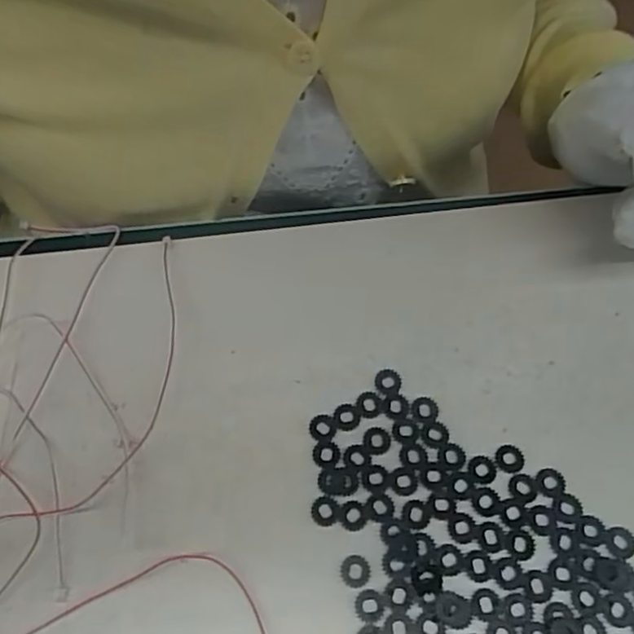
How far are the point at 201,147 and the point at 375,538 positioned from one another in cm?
17.1

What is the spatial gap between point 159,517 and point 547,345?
0.542ft

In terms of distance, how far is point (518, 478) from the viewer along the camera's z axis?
0.759 ft

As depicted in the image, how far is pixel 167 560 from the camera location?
221 millimetres

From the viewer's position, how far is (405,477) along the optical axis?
0.766ft

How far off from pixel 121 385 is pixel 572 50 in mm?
275

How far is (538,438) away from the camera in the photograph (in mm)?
238

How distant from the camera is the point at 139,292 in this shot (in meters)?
0.268

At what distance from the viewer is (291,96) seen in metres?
0.253

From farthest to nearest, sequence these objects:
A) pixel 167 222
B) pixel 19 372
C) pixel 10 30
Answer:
pixel 167 222 > pixel 19 372 > pixel 10 30

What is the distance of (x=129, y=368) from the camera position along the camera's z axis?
0.825 ft

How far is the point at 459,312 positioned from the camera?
0.261m

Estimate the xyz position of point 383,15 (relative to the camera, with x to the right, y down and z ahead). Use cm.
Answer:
(2.6, -11.6, 24.1)

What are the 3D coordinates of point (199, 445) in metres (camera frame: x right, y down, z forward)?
(-0.045, 0.049, 0.239)

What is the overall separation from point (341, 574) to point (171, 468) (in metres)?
0.073

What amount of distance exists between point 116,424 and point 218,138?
0.406 ft

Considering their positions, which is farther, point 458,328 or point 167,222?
point 167,222

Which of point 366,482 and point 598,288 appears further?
point 598,288

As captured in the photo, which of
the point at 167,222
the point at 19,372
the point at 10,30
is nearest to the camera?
the point at 10,30

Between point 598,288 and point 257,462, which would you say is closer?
point 257,462

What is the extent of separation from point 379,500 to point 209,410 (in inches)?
2.88

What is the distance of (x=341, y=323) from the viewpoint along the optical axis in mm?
259

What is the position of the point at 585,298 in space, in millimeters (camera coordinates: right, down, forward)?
(113, -8, 265)
